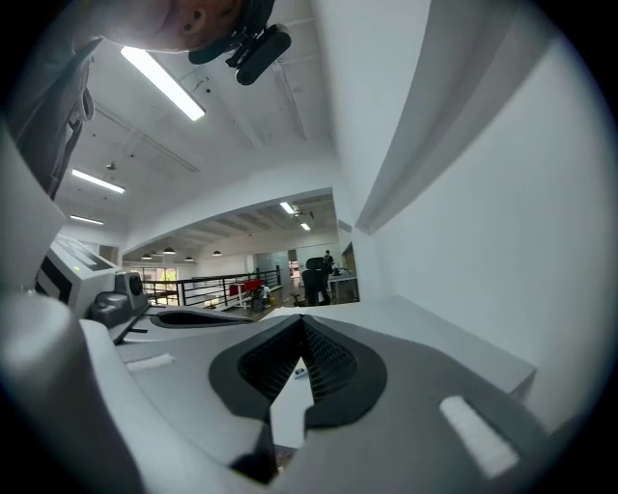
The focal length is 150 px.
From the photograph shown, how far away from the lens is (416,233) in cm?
68.0

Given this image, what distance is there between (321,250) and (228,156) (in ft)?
13.050

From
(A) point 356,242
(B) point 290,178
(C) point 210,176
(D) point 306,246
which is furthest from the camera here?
(D) point 306,246

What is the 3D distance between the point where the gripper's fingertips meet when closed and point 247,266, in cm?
547.1

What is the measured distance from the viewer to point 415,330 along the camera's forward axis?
47.1 cm

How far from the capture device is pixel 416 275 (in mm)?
724

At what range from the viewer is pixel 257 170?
2.294 metres

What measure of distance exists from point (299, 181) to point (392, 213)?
5.067 ft

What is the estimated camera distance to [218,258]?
5.198m

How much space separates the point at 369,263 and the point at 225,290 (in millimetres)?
4089

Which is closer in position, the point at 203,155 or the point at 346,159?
the point at 346,159

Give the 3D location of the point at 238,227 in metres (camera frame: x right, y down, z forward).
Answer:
(-2.479, -0.595, 5.022)

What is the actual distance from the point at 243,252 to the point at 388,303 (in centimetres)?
519.8

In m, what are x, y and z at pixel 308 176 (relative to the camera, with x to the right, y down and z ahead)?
(0.037, -1.025, 2.097)

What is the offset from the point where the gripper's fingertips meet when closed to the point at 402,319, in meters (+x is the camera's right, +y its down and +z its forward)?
(0.488, 0.330, 0.498)

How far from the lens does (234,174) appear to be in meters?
2.392

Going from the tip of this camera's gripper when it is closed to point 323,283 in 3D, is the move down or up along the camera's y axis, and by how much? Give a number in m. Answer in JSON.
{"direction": "down", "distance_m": 0.581}

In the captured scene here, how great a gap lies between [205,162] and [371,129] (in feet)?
10.851

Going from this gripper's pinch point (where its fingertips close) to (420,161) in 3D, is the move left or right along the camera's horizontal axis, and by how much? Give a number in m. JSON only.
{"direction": "right", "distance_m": 0.520}

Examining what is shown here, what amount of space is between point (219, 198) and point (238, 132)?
1.221 metres

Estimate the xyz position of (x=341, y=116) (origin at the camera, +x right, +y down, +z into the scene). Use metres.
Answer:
(0.319, -1.151, 1.052)

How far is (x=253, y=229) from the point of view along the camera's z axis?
517.9 centimetres

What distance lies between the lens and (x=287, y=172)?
2177 mm

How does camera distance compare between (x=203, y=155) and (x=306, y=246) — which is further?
(x=306, y=246)

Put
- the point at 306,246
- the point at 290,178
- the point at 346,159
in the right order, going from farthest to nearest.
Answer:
the point at 306,246 → the point at 290,178 → the point at 346,159

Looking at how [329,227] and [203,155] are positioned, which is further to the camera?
[329,227]

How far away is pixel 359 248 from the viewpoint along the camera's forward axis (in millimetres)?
1751
